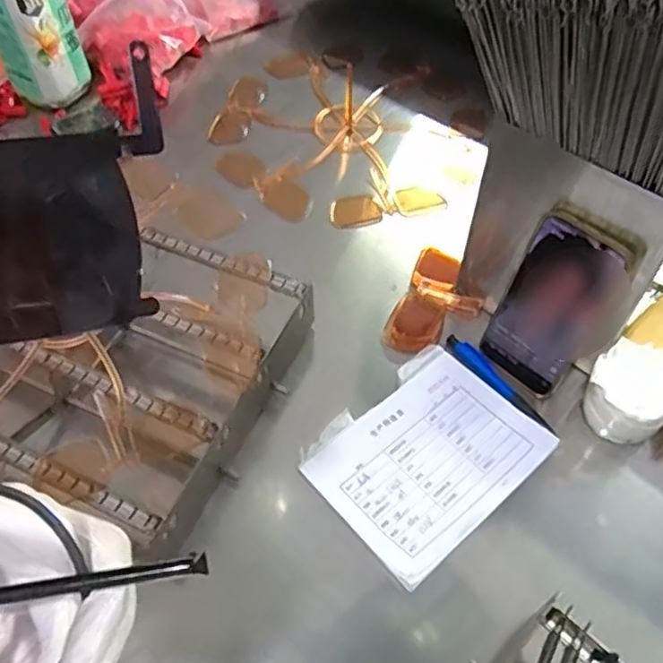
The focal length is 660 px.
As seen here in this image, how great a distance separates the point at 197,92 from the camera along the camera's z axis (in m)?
0.908

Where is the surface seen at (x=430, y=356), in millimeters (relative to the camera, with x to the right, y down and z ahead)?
(90, 22, 598)

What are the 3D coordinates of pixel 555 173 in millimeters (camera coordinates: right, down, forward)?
(193, -136, 570)

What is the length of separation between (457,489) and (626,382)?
159 mm

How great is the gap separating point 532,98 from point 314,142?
0.383 metres

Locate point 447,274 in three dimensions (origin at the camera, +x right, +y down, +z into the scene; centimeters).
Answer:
(11.9, -5.9, 68.0)

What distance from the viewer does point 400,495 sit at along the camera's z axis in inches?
20.40

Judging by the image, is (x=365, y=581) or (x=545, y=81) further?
(x=365, y=581)

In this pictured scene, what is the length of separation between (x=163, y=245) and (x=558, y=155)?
351mm

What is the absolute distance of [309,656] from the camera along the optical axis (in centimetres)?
103.0

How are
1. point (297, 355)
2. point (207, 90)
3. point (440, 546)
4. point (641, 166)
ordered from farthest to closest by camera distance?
1. point (207, 90)
2. point (297, 355)
3. point (440, 546)
4. point (641, 166)

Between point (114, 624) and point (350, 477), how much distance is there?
0.323 metres

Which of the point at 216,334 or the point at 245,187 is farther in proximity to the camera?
the point at 245,187

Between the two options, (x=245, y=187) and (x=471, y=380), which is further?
(x=245, y=187)

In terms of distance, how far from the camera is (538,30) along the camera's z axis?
40.4 centimetres

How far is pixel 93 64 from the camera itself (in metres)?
0.835

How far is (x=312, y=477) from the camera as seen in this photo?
1.722 feet

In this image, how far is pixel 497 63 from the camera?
1.466ft

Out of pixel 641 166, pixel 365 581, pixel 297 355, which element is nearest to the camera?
pixel 641 166

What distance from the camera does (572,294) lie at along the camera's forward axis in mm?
516

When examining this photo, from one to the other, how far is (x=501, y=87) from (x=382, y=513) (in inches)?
12.77

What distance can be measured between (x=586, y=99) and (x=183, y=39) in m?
0.597

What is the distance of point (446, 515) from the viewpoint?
1.664 ft
